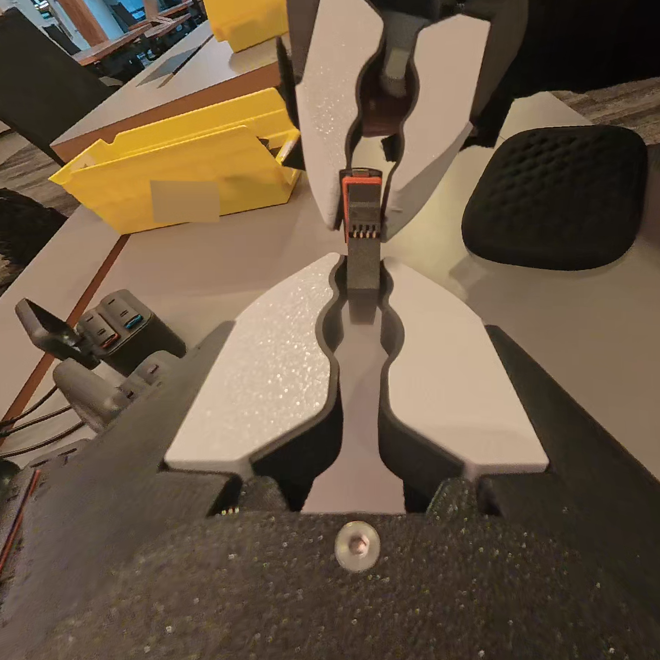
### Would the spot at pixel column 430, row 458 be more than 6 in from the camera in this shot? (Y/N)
N.

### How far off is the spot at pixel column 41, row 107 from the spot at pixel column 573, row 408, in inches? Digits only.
56.6

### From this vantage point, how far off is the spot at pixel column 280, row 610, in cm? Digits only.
4.8

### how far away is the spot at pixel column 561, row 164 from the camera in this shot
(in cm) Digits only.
29.1

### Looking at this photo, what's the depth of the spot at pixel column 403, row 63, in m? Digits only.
0.156

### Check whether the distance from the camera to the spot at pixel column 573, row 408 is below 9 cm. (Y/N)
Y.

